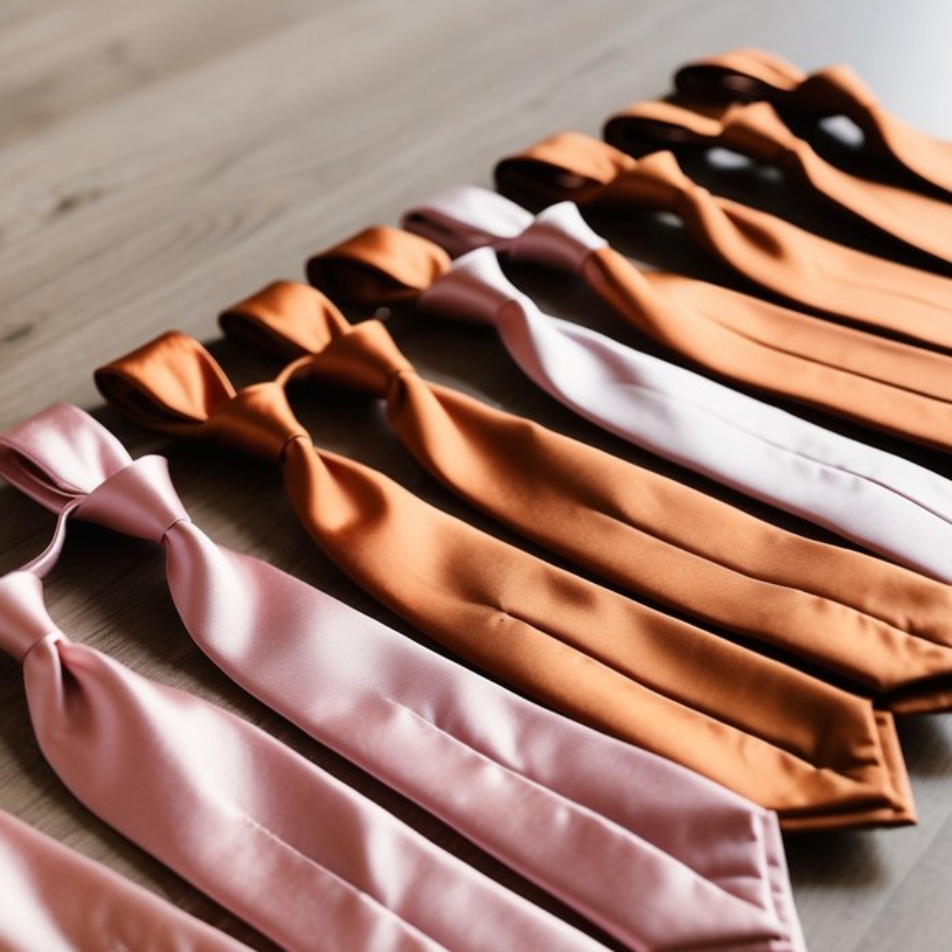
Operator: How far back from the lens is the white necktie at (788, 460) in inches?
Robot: About 43.2 in.
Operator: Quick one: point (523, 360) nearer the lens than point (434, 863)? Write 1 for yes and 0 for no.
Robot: 0
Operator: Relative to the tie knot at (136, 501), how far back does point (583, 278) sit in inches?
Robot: About 7.7 in.
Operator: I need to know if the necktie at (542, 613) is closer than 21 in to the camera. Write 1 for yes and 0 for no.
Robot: 0
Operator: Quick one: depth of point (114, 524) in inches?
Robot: About 42.2 in.
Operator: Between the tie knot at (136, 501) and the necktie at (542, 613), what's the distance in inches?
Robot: About 7.0 in.
